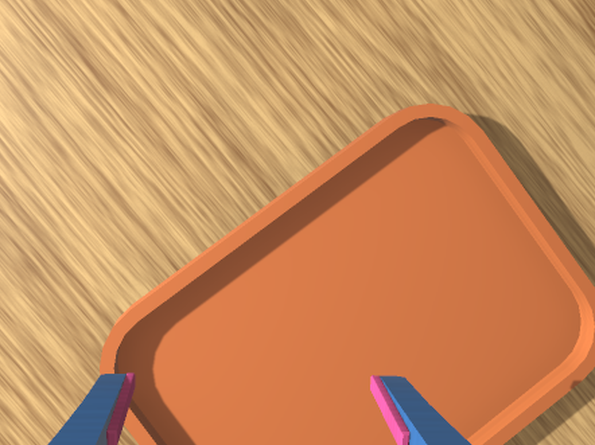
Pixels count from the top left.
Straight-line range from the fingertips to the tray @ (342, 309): 109 mm.
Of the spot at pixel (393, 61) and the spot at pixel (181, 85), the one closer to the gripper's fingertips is the spot at pixel (181, 85).
